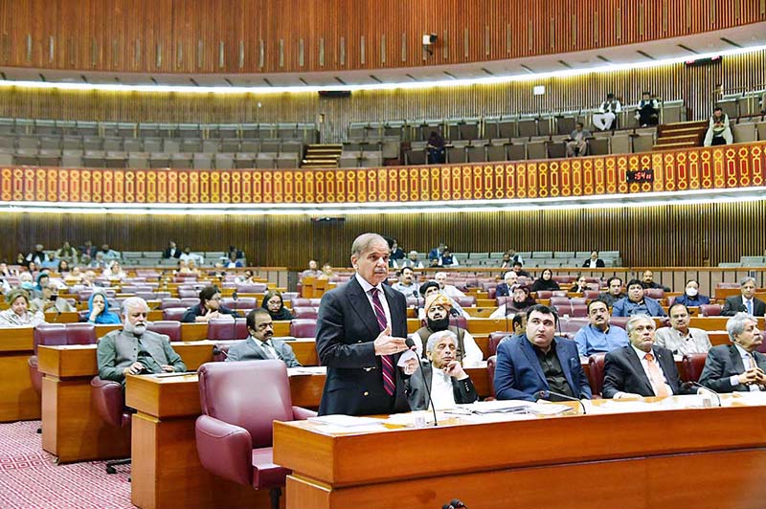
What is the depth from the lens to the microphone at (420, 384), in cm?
366.0
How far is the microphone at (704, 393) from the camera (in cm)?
523.0
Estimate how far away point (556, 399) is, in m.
4.457
